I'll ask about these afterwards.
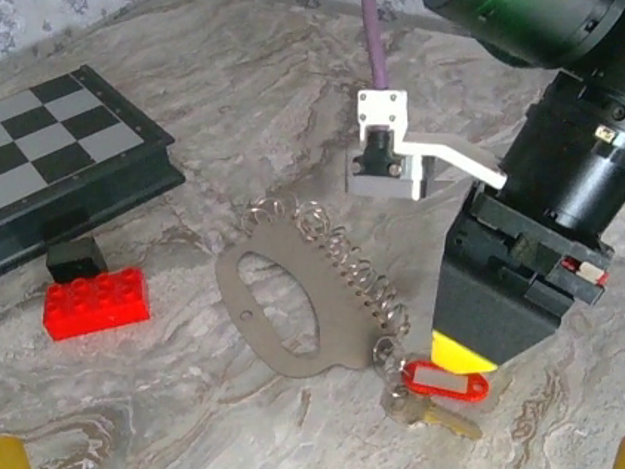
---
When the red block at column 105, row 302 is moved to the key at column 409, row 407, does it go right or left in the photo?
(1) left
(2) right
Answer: 2
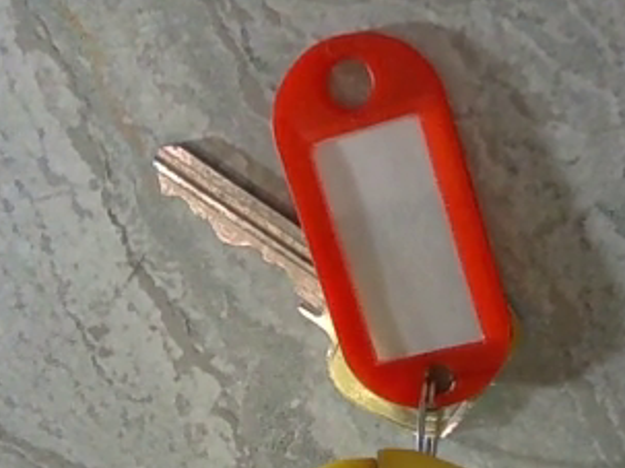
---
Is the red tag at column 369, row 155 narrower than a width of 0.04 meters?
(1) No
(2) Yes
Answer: 2
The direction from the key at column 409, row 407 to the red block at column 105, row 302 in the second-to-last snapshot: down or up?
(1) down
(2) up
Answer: 2
